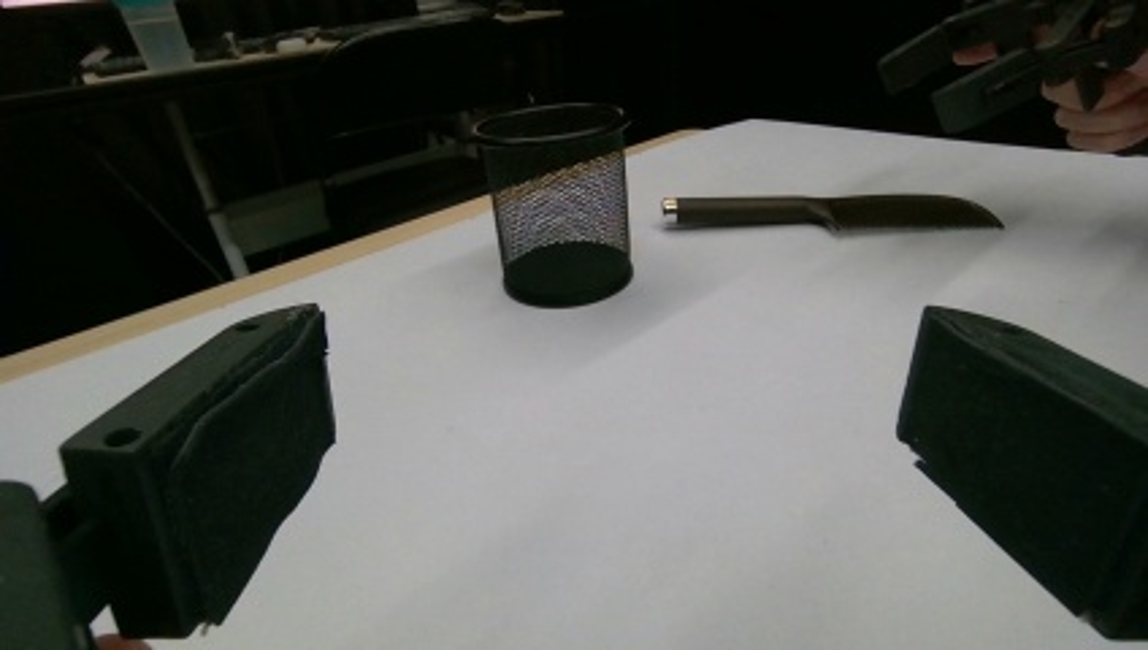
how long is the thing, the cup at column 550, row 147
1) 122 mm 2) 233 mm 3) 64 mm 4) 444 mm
1
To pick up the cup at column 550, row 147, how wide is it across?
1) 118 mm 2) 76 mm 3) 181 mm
2
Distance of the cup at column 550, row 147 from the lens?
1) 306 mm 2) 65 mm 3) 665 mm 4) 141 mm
1
